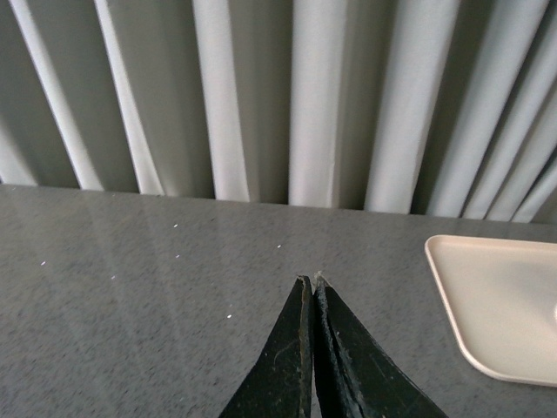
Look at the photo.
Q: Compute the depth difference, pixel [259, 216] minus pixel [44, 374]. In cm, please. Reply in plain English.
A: Compared with pixel [44, 374], pixel [259, 216] is farther from the lens by 24.0 centimetres.
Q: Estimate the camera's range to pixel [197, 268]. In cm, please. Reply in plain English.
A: The picture puts pixel [197, 268] at a depth of 45.8 centimetres.
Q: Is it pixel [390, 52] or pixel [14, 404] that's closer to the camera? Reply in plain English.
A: Comparing pixel [390, 52] with pixel [14, 404], the nearer to the camera is pixel [14, 404].
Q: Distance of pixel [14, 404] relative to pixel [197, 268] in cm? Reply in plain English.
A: As the crow flies, pixel [197, 268] to pixel [14, 404] is 22.1 centimetres.
